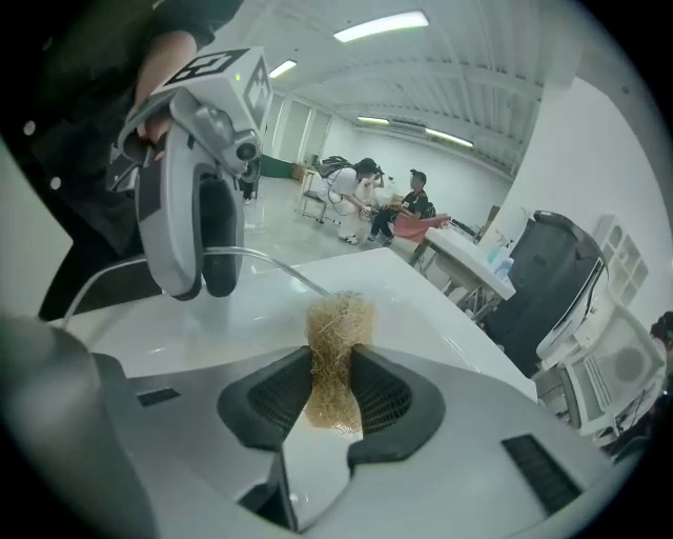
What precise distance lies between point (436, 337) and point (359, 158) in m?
6.995

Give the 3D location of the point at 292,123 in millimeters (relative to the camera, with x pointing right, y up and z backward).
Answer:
(-1285, 4507, -4031)

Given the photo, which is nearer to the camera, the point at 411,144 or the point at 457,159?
the point at 457,159

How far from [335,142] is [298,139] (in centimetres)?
149.7

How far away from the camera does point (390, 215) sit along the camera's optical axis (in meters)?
2.320

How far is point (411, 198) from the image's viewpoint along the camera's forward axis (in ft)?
6.896

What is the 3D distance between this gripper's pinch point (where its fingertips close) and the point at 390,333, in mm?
106

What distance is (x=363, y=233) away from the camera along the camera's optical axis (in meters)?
2.568

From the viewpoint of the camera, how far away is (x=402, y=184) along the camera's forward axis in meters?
4.768

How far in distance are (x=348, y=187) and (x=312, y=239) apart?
2.535ft

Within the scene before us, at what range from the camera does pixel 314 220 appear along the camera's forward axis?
8.185 ft

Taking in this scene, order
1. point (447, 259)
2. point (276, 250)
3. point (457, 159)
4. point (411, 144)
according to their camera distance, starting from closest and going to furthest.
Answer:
point (447, 259)
point (276, 250)
point (457, 159)
point (411, 144)

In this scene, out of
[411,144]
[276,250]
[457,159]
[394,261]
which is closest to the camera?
[394,261]

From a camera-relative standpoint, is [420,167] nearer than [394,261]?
No

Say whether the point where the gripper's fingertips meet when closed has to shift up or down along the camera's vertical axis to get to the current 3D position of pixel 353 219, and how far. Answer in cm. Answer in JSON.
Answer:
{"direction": "up", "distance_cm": 63.7}

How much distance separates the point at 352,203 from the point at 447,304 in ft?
6.056

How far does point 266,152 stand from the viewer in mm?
4203

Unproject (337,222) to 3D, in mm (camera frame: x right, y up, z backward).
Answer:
(66, 706, -2625)

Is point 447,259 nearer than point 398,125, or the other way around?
point 447,259

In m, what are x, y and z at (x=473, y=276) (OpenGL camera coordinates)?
(0.621, -0.052, -0.569)

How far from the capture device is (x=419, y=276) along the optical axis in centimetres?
27.3

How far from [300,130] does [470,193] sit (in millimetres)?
5468

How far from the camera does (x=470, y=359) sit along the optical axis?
159 mm

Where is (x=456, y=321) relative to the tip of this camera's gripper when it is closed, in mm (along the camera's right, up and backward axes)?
(203, -37, -101)

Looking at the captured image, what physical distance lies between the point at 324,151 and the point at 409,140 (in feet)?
9.701

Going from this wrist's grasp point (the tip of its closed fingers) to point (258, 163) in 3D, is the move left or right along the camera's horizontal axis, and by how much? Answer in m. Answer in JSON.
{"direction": "left", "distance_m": 1.134}

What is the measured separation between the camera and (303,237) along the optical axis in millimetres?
1985
